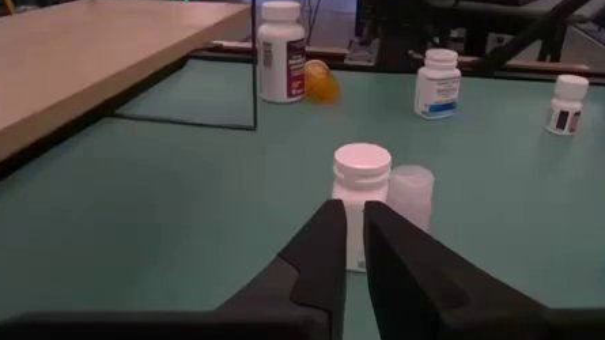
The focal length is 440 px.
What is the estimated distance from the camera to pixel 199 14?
1.369 ft

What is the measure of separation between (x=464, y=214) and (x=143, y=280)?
0.878 feet

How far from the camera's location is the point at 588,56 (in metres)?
0.760

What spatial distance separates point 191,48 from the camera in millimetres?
347

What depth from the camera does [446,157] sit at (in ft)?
1.567

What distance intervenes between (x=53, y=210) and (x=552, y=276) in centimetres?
41.0

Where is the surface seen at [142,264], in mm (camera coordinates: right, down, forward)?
(-119, 70, 334)

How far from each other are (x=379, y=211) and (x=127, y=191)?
0.370 m

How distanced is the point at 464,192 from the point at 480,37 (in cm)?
78.3

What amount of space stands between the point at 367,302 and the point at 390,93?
41.6cm

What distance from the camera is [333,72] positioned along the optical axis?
73.6cm

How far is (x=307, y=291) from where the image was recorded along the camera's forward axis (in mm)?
64

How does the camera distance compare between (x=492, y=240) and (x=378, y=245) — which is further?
(x=492, y=240)

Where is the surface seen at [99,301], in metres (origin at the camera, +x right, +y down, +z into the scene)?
(-0.135, 0.087, 0.302)

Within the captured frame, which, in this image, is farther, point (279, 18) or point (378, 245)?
point (279, 18)

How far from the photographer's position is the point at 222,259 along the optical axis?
33.9 cm

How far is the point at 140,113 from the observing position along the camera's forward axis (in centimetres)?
58.1

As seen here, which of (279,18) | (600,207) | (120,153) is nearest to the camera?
(600,207)

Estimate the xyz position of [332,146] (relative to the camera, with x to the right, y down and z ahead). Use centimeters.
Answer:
(3.4, -2.8, 49.9)

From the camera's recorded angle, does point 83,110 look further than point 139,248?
No

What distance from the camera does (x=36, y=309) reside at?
0.973ft

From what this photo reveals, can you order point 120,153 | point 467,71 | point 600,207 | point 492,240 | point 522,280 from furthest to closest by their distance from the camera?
point 467,71, point 120,153, point 600,207, point 492,240, point 522,280

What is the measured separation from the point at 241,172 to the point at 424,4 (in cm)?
41.4
